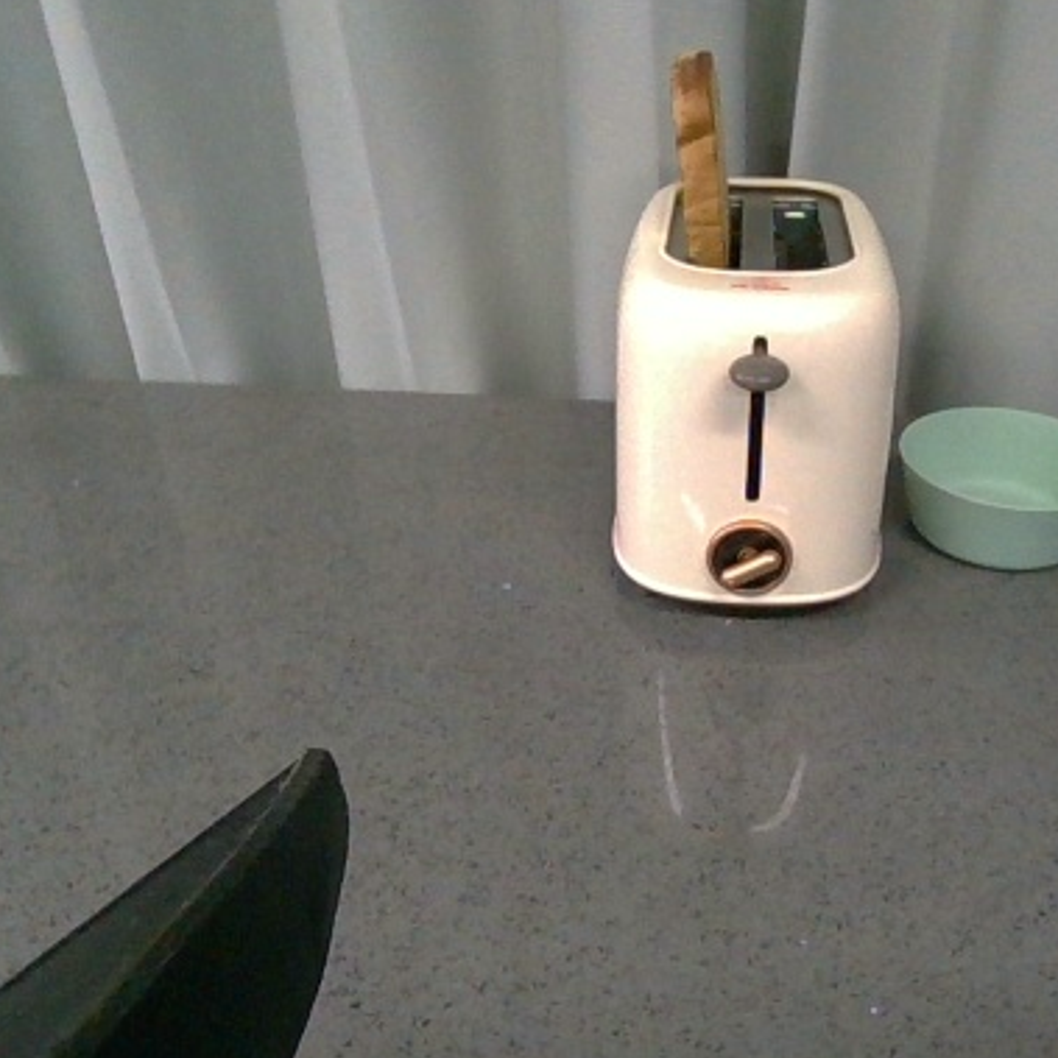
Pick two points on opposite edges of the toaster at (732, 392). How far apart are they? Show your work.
True size ≈ 12.2 cm
Opposite edges: (619, 389), (892, 397)
Size in the image = √((892 − 619)² + (397 − 389)²) = 273 px
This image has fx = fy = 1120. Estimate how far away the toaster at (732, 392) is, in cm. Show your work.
Distance = focal length × true size ÷ size in the image = 1120 × 12.2 ÷ 273 = 50.1 cm
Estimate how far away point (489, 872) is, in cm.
41.1
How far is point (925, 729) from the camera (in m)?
0.484
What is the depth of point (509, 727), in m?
0.483
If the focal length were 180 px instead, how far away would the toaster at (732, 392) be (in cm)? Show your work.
Distance = focal length × true size ÷ size in the image = 180 × 12.2 ÷ 273 = 8.0 cm
